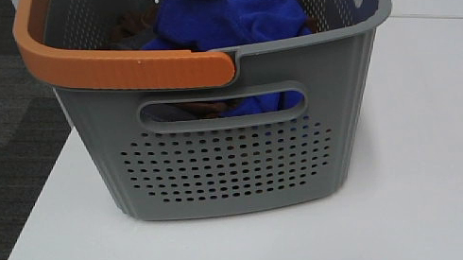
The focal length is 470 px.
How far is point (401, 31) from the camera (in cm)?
67.1
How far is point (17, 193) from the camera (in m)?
1.374
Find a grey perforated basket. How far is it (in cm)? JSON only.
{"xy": [236, 164], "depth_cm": 38.7}
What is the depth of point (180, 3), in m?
0.477
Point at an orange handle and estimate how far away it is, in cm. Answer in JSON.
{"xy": [73, 68], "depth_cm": 29.3}
